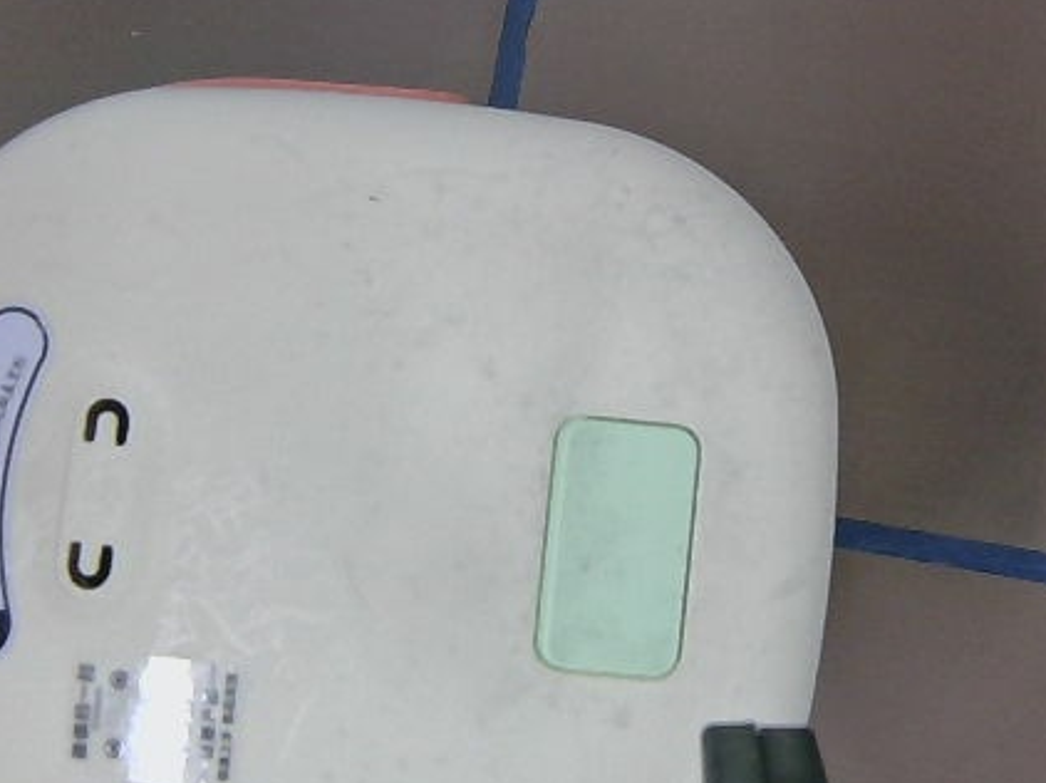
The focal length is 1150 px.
1. Teleop here, how wide is the pale green button near column 615, row 546 so I can set the jaws? Roughly is fine. Don't use digits.
three centimetres
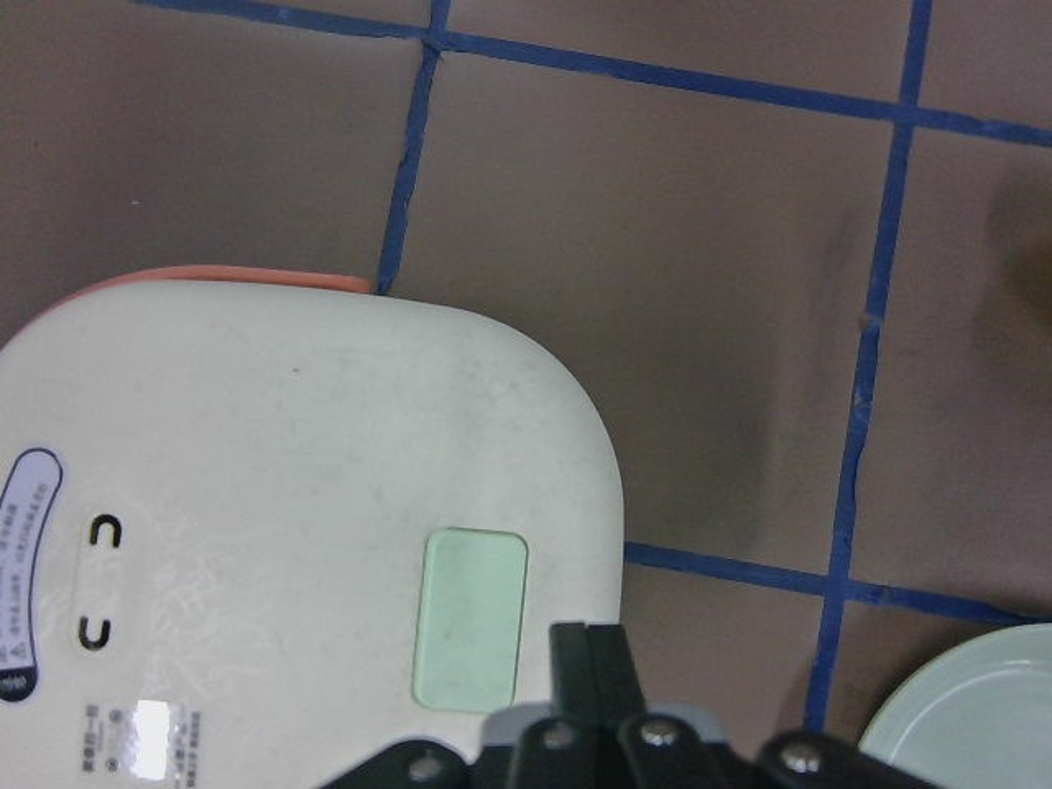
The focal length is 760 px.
2. Teleop here, how wide is the pale green rectangular button near column 474, row 617 so I can set the jaws? Roughly is fine. Don't use digits.
three centimetres
